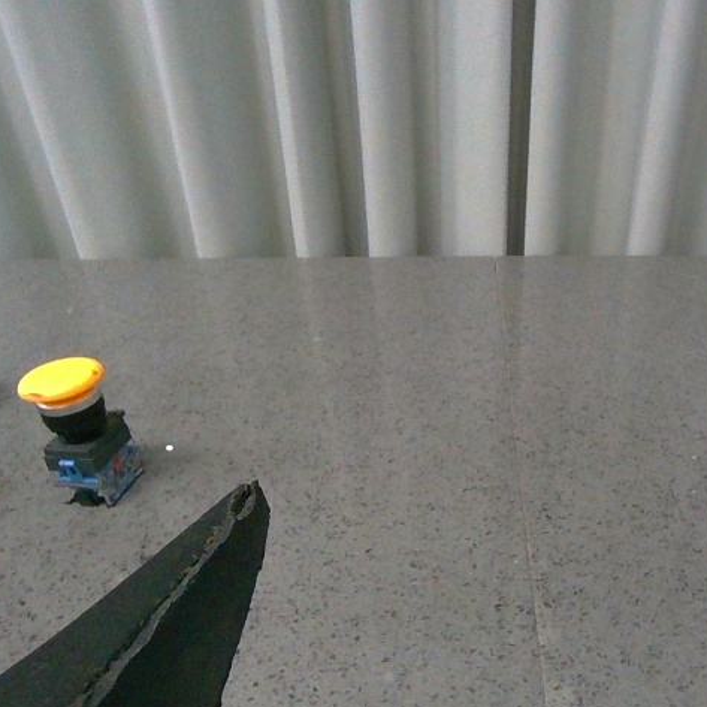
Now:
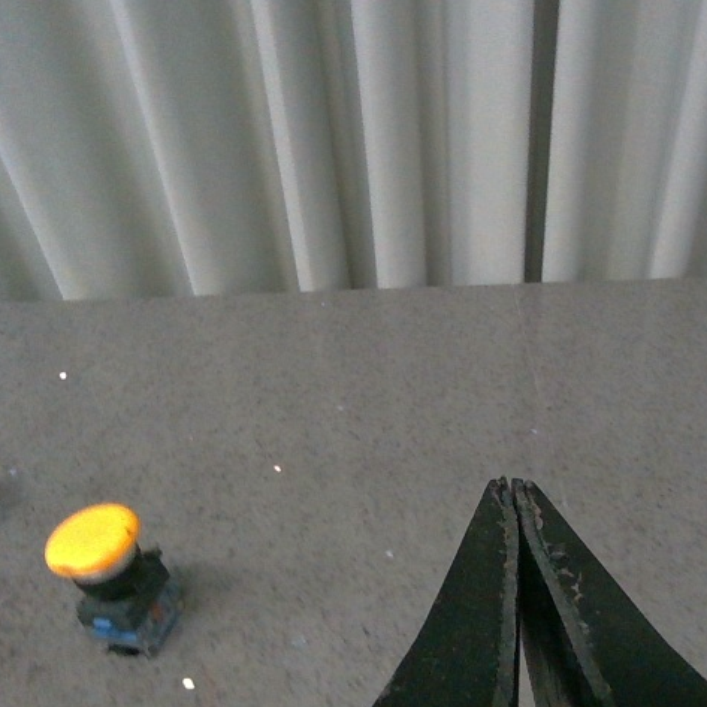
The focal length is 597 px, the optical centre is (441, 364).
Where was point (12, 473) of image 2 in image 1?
[11, 376]
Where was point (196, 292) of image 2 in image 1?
[200, 256]
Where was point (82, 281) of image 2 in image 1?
[99, 246]
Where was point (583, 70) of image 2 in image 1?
[556, 49]
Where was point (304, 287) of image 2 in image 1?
[300, 254]
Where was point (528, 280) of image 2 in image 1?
[510, 253]
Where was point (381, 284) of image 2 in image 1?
[372, 253]
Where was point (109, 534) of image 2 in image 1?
[77, 373]
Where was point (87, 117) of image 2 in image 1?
[110, 90]
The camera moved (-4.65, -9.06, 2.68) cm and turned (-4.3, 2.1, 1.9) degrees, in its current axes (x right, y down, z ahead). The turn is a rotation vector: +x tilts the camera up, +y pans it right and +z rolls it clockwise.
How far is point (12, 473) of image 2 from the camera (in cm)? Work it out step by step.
Same point in image 1: (11, 376)
Lens distortion: small
Corrected for the turn = (11, 376) rotated by (4.3, -2.1, -1.9) degrees = (-23, 346)
Shift in y = 346 - 473 = -127 px
Pixels from centre = 346 - 364 = -18 px
Depth = (focal length * move down - pixels from centre * move ahead) / shift = (597 * (-9.06) - (-18) * 2.68) / (-127) = (-5408.82 - (-48.24)) / (-127) = -5360.58 / (-127) = 42.2 cm
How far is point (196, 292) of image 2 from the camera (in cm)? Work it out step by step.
Same point in image 1: (200, 256)
Lens distortion: small
Corrected for the turn = (200, 256) rotated by (4.3, -2.1, -1.9) degrees = (166, 216)
Shift in y = 216 - 292 = -76 px
Pixels from centre = 216 - 364 = -148 px
Depth = (focal length * move down - pixels from centre * move ahead) / shift = (597 * (-9.06) - (-148) * 2.68) / (-76) = (-5408.82 - (-396.64)) / (-76) = -5012.18 / (-76) = 65.9 cm
